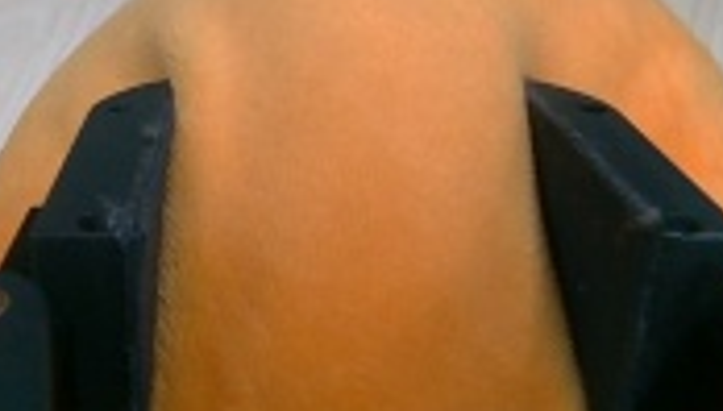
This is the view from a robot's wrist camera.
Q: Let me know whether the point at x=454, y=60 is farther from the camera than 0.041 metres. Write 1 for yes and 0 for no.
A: 1
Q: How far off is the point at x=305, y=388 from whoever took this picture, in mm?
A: roughly 85 millimetres
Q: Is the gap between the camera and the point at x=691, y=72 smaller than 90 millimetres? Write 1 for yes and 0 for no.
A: 0
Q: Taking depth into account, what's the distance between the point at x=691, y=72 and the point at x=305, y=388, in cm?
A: roughly 7.5 centimetres
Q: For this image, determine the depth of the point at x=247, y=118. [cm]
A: roughly 9.3 centimetres
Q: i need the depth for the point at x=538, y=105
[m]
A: roughly 0.098 metres
